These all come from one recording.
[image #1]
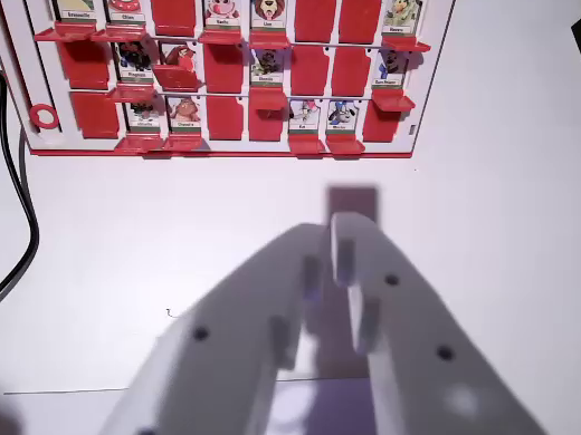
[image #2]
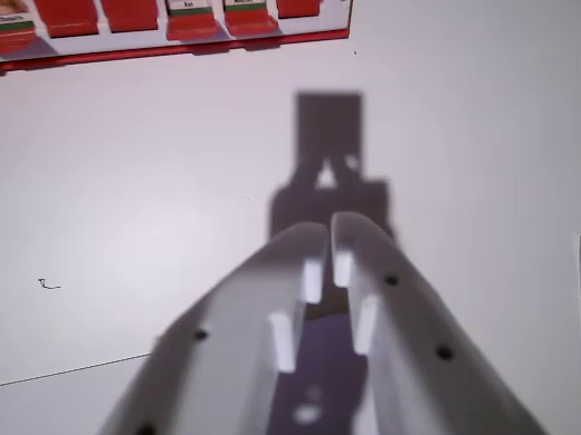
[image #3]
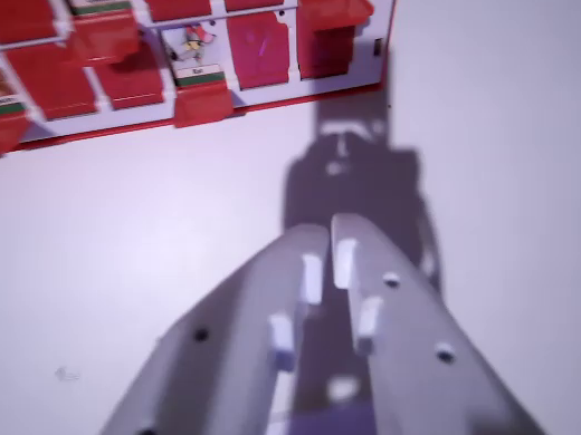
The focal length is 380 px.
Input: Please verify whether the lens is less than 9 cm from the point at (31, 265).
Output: No.
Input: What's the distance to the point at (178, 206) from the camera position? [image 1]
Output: 31.3 cm, roughly.
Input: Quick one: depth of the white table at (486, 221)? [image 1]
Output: 33.9 cm from the camera.
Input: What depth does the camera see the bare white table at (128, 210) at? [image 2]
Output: I'd estimate 22.9 cm.
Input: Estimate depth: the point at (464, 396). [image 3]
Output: Close to 5.4 cm.
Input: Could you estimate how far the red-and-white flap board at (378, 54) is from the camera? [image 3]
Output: Looks like 19.2 cm.
